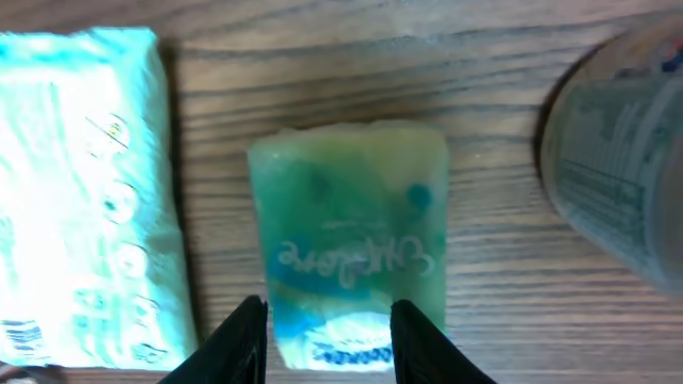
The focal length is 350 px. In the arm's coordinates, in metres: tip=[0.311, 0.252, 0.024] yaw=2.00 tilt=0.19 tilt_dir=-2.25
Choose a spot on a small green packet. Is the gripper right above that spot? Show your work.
Small green packet: pixel (347, 235)
Spot straight below the gripper: (338, 312)
Offset right in the image ≈ 0.003 m
Offset up in the image ≈ 0.024 m
Image right, in the arm's axes = (cos(yaw), sin(yaw)) = (cos(2.00), sin(2.00)) = (-0.416, 0.909)
Image up, in the arm's axes = (-sin(yaw), cos(yaw)) = (-0.909, -0.416)
Move = offset right × image right + offset up × image up = 0.003 × (-0.416, 0.909) + 0.024 × (-0.909, -0.416) = (-0.023, -0.007) m
Target = tip + move = (0.311, 0.252) + (-0.023, -0.007) = (0.288, 0.245) m
Distance to move = √((-0.023)² + (-0.007)²) = 0.024 m
Lined up (within 0.02 m)? 0.024 ≥ 0.02, so no
